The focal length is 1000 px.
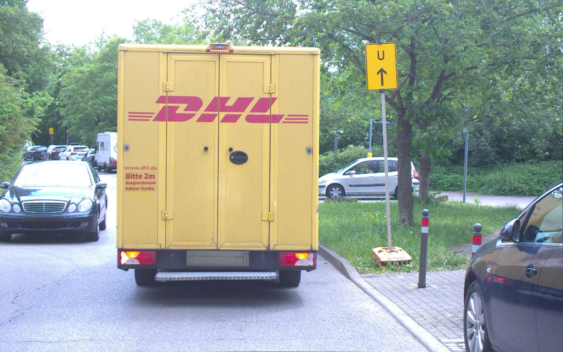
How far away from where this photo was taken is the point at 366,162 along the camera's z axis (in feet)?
117

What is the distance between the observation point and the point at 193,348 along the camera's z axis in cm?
803

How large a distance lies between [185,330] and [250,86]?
262 centimetres

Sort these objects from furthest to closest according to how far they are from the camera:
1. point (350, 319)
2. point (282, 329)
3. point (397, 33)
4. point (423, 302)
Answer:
point (397, 33) > point (423, 302) > point (350, 319) > point (282, 329)

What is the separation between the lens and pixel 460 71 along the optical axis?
61.8 ft

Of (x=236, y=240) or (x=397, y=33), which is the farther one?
(x=397, y=33)

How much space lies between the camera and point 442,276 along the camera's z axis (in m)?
12.5

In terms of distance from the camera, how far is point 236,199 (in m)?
10.1

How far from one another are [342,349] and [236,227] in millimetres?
2467

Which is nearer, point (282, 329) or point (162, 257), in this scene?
point (282, 329)

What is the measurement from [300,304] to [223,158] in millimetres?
1726

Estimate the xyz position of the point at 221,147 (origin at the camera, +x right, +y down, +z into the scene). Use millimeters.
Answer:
(-586, -246, 10127)

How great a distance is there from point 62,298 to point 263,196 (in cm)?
251

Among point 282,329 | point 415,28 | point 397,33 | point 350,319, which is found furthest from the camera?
point 415,28

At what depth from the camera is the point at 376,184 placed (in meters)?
35.6

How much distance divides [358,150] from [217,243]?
33.9 m

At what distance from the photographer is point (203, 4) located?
19.9m

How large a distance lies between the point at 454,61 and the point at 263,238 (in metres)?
9.26

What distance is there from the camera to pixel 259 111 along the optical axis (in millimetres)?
10131

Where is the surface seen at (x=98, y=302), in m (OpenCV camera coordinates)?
(-1.90, 1.36, 10.52)

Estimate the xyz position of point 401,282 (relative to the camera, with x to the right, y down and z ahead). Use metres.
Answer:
(1.49, 1.33, 12.24)

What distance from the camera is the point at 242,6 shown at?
18.3 meters
